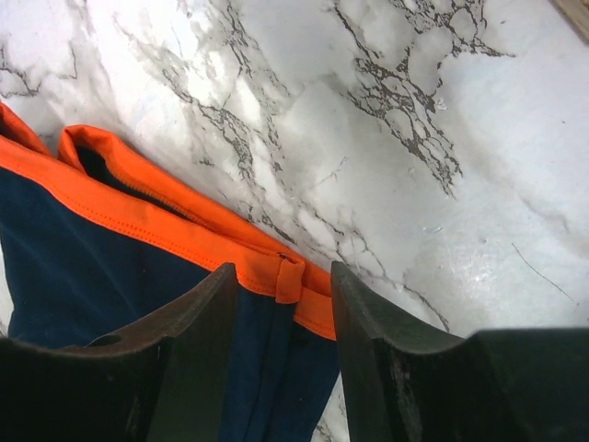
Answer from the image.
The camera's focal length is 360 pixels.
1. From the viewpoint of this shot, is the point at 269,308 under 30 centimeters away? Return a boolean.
true
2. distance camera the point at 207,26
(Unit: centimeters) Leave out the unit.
16.5
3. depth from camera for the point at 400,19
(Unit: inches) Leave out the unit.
5.8
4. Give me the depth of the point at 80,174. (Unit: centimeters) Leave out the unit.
16.4
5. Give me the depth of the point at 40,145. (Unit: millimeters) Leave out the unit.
172
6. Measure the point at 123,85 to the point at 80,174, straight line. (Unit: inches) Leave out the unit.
2.0
